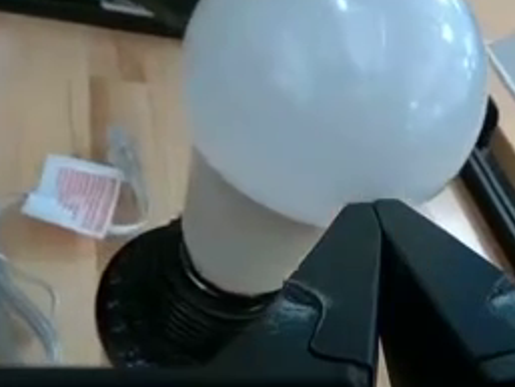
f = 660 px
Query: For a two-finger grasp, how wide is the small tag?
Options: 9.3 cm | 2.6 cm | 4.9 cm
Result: 4.9 cm
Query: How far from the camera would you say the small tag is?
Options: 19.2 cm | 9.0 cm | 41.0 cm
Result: 41.0 cm
